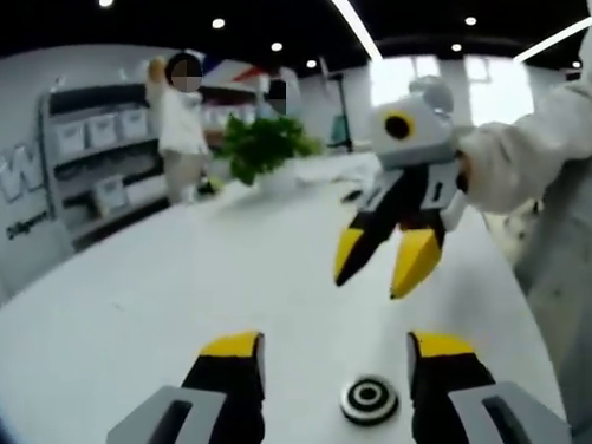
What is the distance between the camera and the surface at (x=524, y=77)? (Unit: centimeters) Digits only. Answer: 278.8
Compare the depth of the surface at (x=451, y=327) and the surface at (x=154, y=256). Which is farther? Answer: surface at (x=154, y=256)
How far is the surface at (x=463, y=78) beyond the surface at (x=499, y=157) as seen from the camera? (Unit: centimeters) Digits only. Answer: 329.9
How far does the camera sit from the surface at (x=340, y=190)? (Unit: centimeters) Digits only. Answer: 80.7
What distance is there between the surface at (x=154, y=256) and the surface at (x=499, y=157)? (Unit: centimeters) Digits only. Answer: 67.8
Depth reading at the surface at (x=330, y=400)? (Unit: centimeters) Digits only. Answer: 16.6
